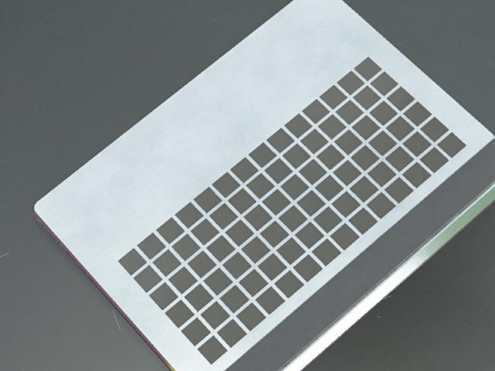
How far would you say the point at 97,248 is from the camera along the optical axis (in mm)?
947

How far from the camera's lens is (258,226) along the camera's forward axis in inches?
37.16

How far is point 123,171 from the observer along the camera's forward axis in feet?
3.19

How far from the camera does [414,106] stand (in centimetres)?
97.7

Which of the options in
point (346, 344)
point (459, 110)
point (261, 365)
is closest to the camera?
point (261, 365)

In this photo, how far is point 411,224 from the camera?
858mm

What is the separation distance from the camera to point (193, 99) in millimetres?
997

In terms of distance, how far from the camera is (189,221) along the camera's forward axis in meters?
0.95

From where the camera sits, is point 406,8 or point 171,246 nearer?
point 171,246

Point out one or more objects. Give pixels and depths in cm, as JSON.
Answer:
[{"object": "laptop", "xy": [275, 194], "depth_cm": 95.4}]

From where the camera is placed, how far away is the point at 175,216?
3.129 feet

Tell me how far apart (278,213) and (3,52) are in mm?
284

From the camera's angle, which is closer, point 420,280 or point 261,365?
point 261,365

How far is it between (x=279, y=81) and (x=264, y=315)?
20.0 centimetres

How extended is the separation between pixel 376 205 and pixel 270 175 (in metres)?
0.09

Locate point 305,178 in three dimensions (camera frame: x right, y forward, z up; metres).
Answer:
(0.045, 0.959, 0.006)

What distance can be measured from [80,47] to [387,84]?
262 millimetres

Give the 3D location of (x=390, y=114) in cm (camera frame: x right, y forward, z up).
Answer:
(11.3, 97.6, 5.7)
